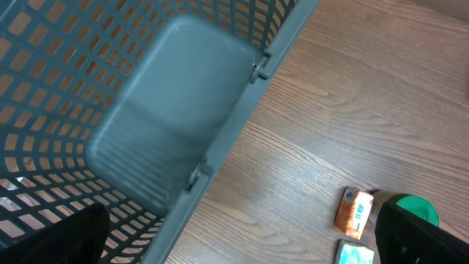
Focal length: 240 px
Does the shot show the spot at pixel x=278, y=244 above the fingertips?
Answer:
no
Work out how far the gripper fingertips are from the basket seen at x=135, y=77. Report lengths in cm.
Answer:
about 44.0 cm
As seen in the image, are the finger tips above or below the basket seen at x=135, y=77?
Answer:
below
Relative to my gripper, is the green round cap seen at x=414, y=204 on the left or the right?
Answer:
right
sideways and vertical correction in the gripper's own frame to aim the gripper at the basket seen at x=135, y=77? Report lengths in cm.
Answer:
left by 19.5 cm, then down by 3.5 cm
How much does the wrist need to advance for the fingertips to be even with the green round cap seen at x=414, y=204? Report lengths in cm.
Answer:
about 19.7 cm
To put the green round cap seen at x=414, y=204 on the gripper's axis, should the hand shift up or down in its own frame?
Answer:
down
